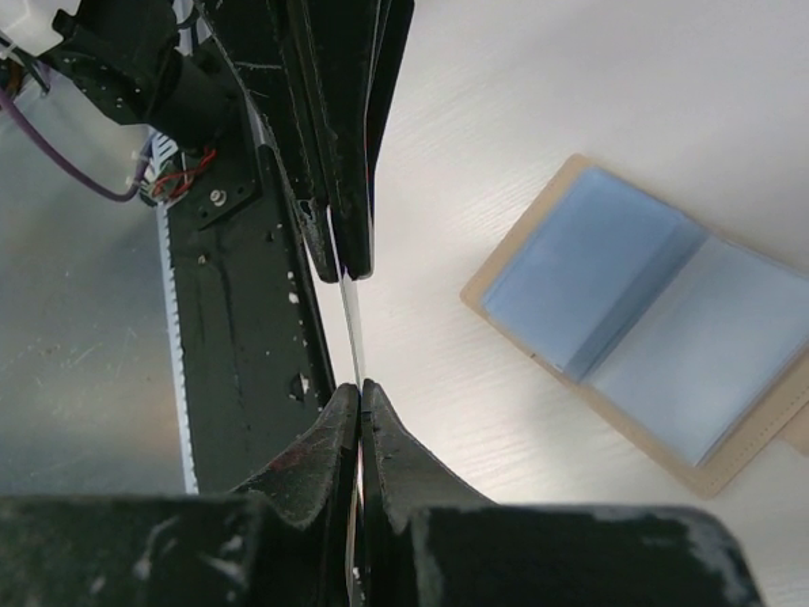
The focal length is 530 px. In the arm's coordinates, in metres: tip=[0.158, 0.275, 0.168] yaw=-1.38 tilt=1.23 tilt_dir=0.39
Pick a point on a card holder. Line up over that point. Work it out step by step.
Card holder: at (695, 370)
Where the gripper would land: (509, 441)
Error right in the image ≈ 0.091 m
Error up in the image ≈ 0.027 m
Image right, in the arm's axes = (cos(yaw), sin(yaw)) = (cos(-1.38), sin(-1.38)) = (0.190, -0.982)
Image up, in the arm's axes = (-sin(yaw), cos(yaw)) = (0.982, 0.190)
Move = error right × image right + error up × image up = 0.091 × (0.190, -0.982) + 0.027 × (0.982, 0.190) = (0.044, -0.084) m
Goal = tip + move = (0.158, 0.275) + (0.044, -0.084) = (0.202, 0.191) m
Distance to move = √(0.044² + (-0.084)²) = 0.095 m
Lined up before the move (within 0.02 m)? 0.095 ≥ 0.02, so no
